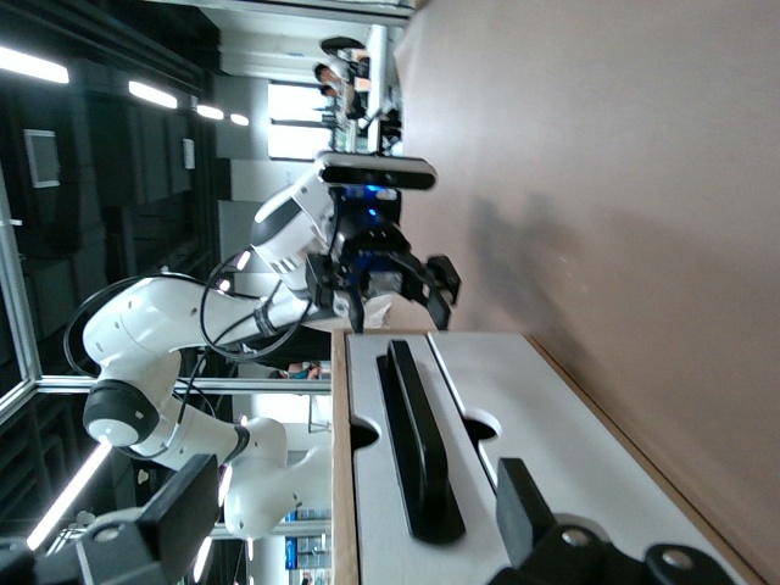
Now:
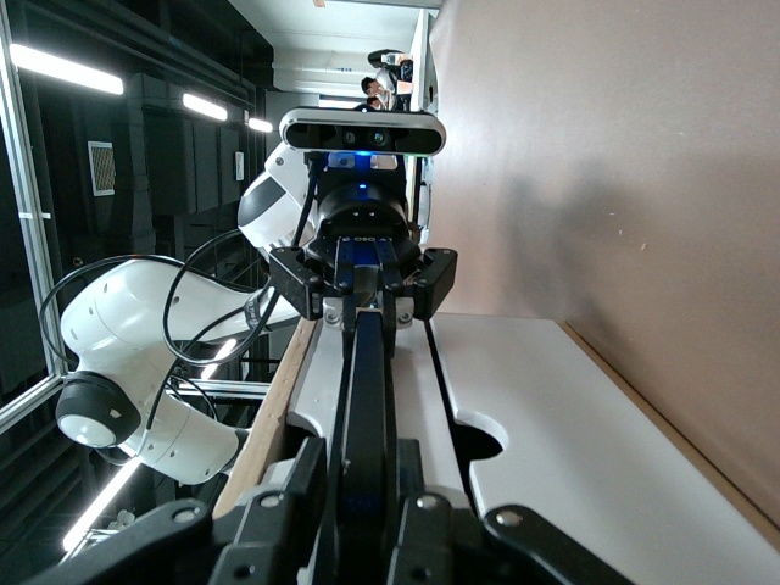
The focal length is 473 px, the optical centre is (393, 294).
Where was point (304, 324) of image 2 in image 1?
[336, 345]
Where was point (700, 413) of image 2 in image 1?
[619, 400]
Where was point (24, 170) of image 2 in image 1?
out of view
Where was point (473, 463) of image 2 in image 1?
[480, 442]
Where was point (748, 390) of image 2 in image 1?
[646, 385]
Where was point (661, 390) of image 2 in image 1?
[595, 384]
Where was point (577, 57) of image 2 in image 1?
[533, 123]
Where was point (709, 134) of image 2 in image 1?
[624, 214]
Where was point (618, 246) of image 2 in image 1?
[566, 278]
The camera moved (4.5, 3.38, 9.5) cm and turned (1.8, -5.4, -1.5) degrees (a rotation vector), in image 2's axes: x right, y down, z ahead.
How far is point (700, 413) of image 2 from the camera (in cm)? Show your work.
Match in image 1: (619, 400)
Lens distortion: small
Corrected for the turn = (619, 400) rotated by (-1.8, 5.4, 1.5) degrees = (675, 429)
Parallax in x = 675 - 700 = -25 px
Pixels from centre = 675 - 393 = 282 px
Depth = (focal length · move right - pixels from centre · move ahead) / parallax = (473 · 4.5 - 282 · 9.5) / (-25) = (2128.5 - 2679) / (-25) = -550.5 / (-25) = 22.0 cm
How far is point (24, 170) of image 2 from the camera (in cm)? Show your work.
Match in image 1: out of view, so can't triangulate
Estimated depth ≈ 132.9 cm
